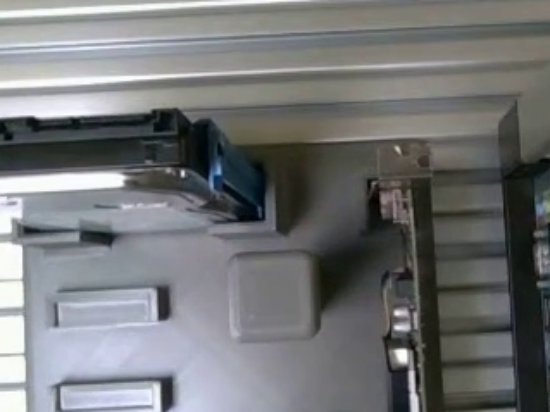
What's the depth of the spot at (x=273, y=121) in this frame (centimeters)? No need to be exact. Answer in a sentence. The estimated depth of the spot at (x=273, y=121) from the camera is 38 centimeters.
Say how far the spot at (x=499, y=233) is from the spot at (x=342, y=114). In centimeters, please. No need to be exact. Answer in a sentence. Measured in 3D, the distance from the spot at (x=499, y=233) to the spot at (x=342, y=114) is 11 centimeters.
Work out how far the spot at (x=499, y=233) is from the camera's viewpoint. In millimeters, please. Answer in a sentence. From the lens, the spot at (x=499, y=233) is about 352 millimeters away.
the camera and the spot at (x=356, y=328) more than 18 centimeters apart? Yes.
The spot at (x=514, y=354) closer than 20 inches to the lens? Yes.
